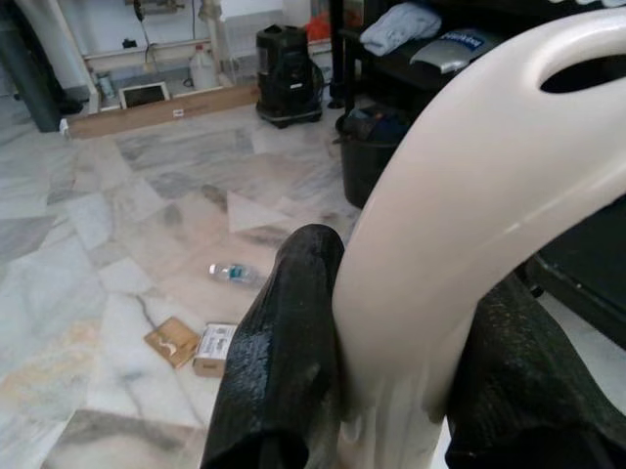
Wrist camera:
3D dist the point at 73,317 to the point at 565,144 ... 119.4 centimeters
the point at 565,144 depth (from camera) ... 6.1 centimeters
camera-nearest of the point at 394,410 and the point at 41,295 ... the point at 394,410
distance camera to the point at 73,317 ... 102.7 centimeters
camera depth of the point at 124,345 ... 95.4 centimeters
